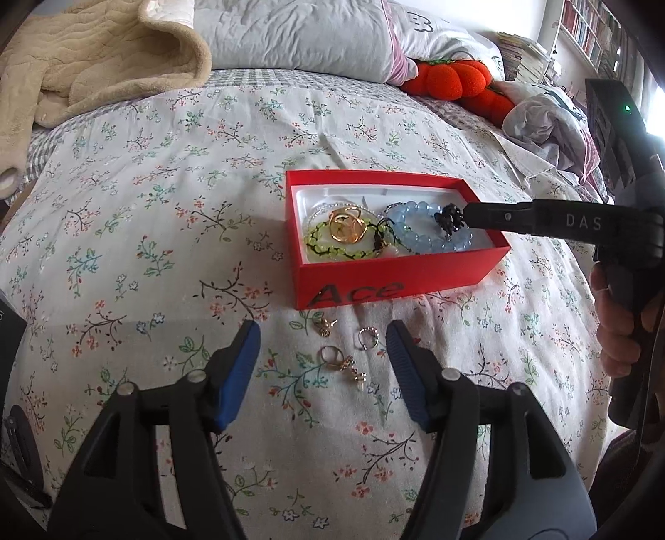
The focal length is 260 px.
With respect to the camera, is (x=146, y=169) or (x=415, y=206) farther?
(x=146, y=169)

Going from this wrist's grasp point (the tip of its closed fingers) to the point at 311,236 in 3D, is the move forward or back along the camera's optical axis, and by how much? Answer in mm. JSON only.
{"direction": "forward", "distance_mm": 40}

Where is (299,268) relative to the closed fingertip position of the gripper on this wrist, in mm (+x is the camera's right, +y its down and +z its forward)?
(-11, -32, 10)

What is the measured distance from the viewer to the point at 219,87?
13.09 inches

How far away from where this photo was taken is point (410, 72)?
0.595m

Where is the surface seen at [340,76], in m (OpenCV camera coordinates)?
(0.057, -0.546, 0.606)

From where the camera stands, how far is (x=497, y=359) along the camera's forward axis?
0.551ft

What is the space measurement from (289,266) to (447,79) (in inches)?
31.74

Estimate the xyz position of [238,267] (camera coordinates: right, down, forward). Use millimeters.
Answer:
(-63, 4, 189)

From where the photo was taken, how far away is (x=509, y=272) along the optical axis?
23.2 cm

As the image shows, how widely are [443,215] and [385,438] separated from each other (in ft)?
0.534

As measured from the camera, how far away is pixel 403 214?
19.6 cm

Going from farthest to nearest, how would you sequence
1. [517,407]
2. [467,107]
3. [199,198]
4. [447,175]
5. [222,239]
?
[467,107], [447,175], [199,198], [222,239], [517,407]

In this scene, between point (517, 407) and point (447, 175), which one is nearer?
point (517, 407)

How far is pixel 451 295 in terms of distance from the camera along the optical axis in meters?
0.202

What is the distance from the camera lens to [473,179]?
35.9 cm

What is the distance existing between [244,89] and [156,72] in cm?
28.1

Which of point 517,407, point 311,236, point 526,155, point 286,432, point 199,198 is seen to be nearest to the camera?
point 517,407

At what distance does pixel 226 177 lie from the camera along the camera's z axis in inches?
10.09

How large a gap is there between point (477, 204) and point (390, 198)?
0.271 ft

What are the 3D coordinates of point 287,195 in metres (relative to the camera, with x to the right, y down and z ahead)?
(-0.026, -0.051, 0.189)

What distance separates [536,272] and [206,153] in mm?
471

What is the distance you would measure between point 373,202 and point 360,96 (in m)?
0.329

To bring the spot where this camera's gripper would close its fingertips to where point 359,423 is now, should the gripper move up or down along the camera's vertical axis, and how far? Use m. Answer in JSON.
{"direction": "down", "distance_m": 0.068}

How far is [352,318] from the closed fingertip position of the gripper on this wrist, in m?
0.059

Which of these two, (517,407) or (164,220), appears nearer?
(517,407)

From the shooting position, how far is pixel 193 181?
0.798 feet
